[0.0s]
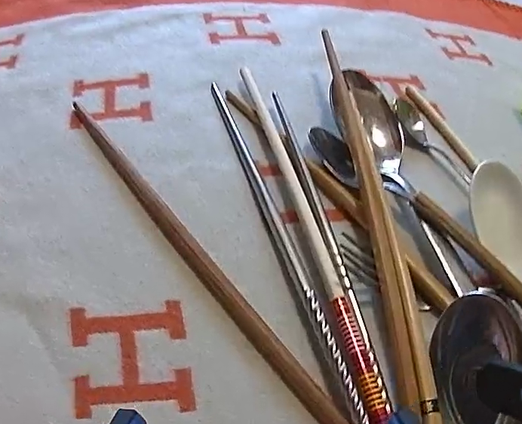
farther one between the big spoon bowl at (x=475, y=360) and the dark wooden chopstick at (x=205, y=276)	the dark wooden chopstick
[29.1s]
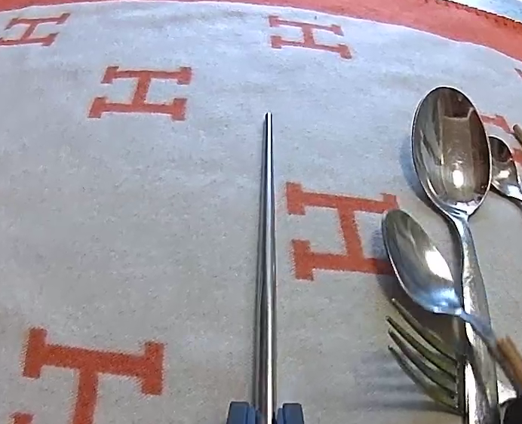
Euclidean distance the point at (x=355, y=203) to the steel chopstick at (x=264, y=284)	5.4 centimetres
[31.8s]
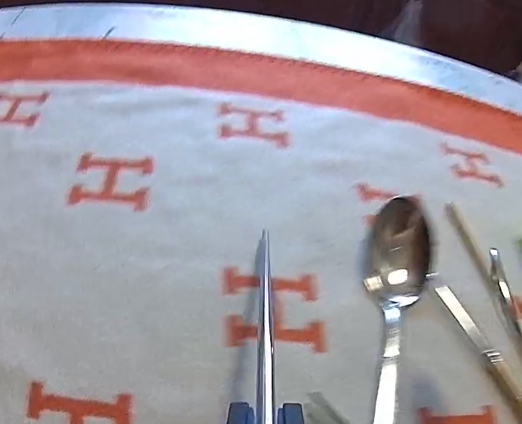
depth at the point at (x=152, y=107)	31.8 centimetres
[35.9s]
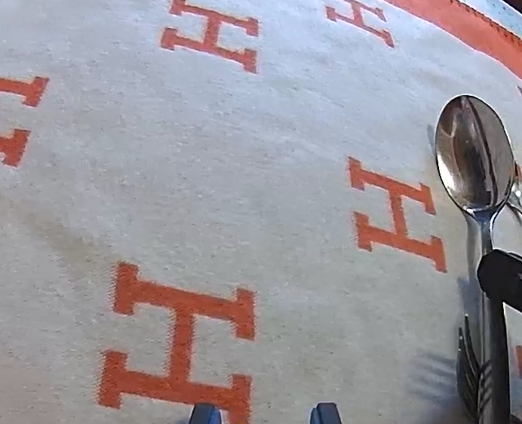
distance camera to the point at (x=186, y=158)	17.0 centimetres
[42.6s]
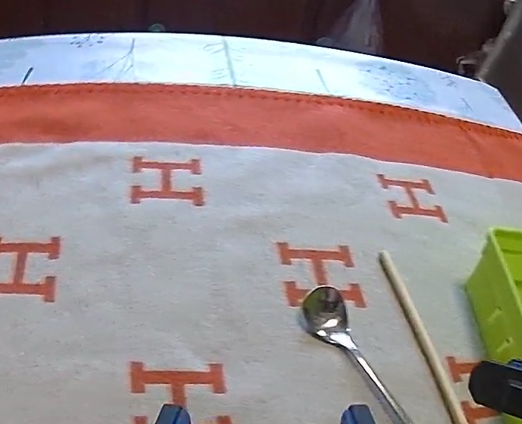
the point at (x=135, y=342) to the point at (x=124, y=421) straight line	4.2 centimetres
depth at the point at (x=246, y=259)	26.7 centimetres
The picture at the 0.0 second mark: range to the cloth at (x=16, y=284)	17.6 centimetres
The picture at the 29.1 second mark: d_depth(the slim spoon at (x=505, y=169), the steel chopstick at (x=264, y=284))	4.6 centimetres
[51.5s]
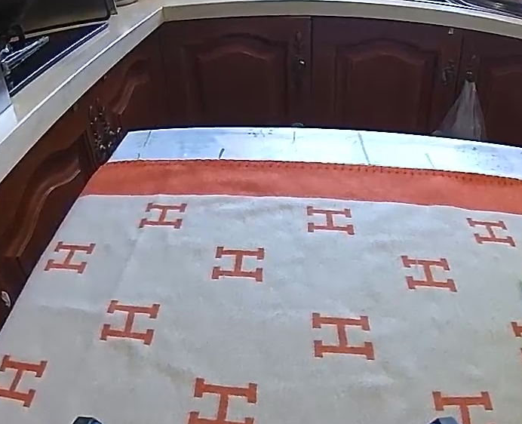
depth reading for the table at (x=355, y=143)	61.3 centimetres
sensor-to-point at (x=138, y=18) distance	92.0 centimetres
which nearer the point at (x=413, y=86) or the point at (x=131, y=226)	the point at (x=131, y=226)
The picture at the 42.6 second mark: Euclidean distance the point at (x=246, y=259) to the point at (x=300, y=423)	10.0 centimetres
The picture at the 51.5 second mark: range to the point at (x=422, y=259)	41.9 centimetres
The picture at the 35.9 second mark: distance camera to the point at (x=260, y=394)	13.5 centimetres
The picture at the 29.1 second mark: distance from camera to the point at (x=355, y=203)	18.1 centimetres
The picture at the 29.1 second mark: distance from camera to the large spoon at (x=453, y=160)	18.5 centimetres
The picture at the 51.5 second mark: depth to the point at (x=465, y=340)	34.0 centimetres
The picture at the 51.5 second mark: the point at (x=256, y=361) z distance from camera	33.4 centimetres
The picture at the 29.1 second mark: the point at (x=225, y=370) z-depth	13.2 centimetres
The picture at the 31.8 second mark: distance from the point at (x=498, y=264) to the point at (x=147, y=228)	21.6 centimetres
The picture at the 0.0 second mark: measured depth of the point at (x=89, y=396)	15.3 centimetres
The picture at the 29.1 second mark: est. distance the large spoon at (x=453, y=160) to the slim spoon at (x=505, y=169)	3.6 centimetres
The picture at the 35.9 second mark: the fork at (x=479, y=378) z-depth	16.2 centimetres
